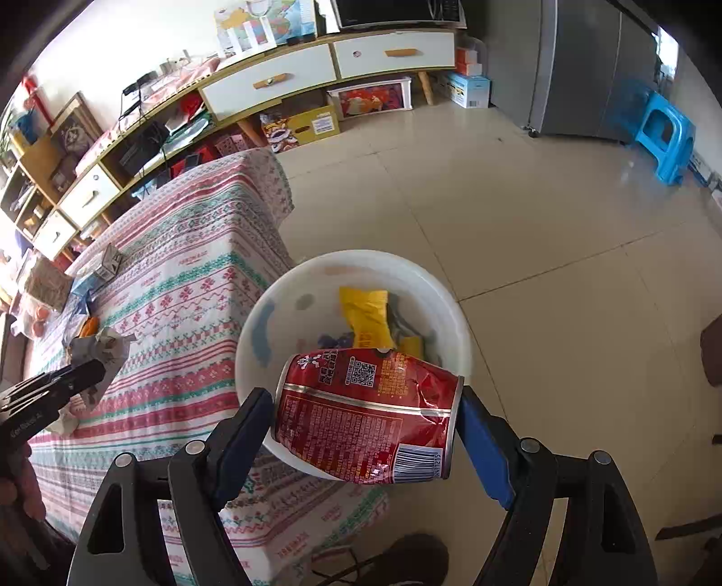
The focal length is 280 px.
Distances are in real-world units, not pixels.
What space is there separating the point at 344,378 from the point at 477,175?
32.27 inches

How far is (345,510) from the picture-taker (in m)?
0.255

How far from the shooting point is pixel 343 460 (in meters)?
0.103

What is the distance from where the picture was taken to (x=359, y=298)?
26.8cm

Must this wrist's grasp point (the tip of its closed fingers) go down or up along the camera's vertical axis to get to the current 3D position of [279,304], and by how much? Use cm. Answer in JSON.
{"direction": "up", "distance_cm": 4.8}

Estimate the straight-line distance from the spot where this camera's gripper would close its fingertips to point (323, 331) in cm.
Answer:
21.1

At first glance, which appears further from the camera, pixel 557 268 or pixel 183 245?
pixel 557 268

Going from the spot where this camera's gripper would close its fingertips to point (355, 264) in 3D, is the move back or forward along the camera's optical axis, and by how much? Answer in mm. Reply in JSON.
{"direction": "forward", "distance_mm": 120}

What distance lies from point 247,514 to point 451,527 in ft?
1.289

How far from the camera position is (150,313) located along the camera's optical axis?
9.75 inches

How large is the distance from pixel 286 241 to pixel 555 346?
2.252 ft

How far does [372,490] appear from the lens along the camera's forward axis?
0.331m

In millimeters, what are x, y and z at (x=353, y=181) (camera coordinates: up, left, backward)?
(404, 28, -757)

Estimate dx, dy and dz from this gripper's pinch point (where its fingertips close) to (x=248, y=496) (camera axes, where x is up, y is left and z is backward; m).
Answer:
(-0.101, 0.089, -0.039)

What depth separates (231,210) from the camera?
30.3cm

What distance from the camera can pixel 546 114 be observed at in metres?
0.645

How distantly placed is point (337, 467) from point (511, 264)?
0.612 m

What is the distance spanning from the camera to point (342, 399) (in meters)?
0.111

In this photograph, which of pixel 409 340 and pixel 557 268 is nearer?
pixel 409 340

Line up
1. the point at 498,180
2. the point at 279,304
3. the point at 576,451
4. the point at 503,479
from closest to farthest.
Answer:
the point at 503,479 < the point at 279,304 < the point at 576,451 < the point at 498,180

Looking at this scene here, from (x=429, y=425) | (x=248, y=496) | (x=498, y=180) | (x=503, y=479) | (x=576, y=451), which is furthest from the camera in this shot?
(x=498, y=180)

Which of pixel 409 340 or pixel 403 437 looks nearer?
pixel 403 437

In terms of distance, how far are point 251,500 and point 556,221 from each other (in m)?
0.858

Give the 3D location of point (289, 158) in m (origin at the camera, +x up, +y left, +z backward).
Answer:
(0.580, 0.267, -0.875)

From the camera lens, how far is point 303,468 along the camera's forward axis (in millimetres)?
174

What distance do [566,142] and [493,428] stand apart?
1.311m

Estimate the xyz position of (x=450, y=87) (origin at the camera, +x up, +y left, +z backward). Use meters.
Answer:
(1.069, -0.406, -0.917)
